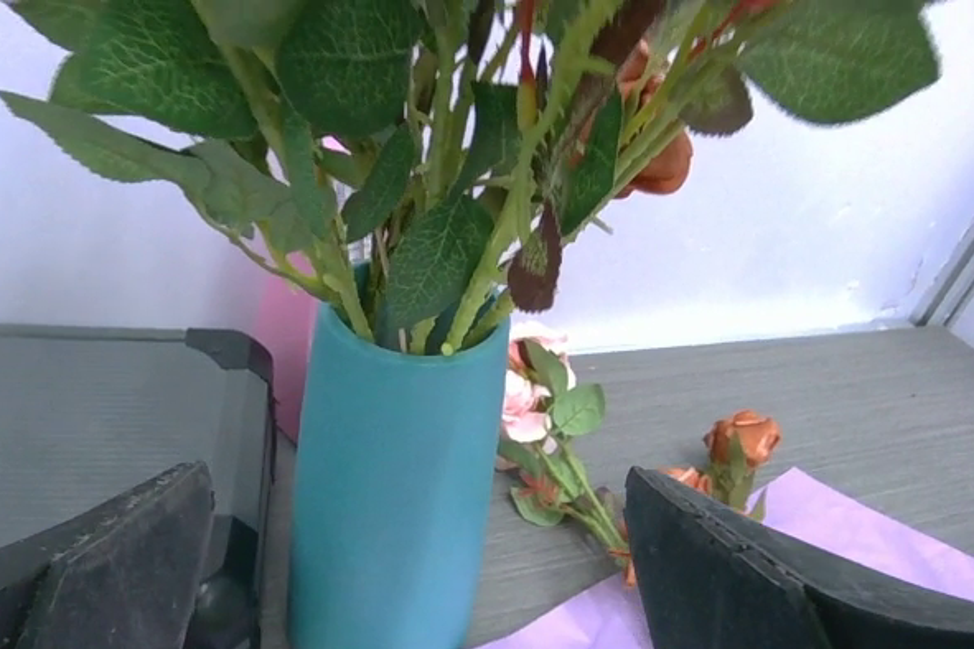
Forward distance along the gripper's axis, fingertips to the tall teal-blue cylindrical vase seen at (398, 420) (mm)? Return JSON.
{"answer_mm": 75}

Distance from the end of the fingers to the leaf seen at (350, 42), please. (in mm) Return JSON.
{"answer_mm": 93}

